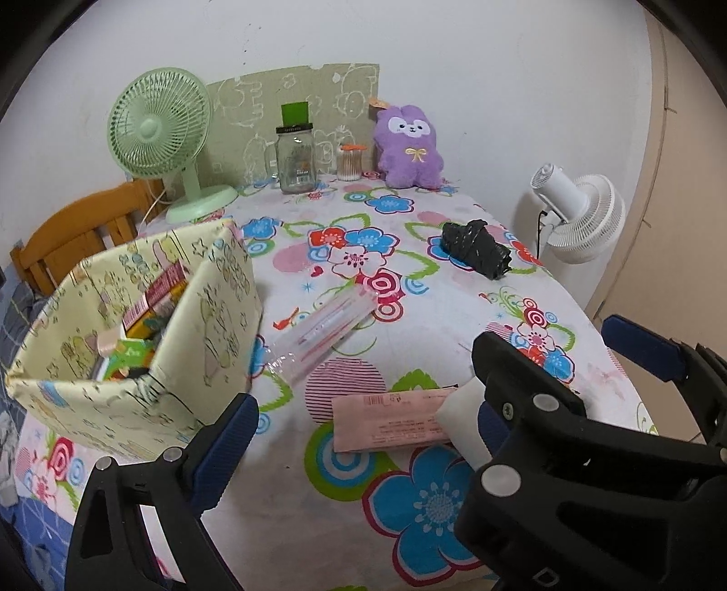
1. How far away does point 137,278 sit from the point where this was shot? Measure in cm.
Around 19.2 centimeters.
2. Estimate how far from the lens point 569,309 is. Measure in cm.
Around 26.1 centimeters.
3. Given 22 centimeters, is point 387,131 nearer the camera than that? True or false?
False.
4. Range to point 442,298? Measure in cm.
Around 27.0 centimeters.
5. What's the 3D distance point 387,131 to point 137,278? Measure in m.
Around 0.526 meters.
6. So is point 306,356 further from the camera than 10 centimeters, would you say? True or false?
True.
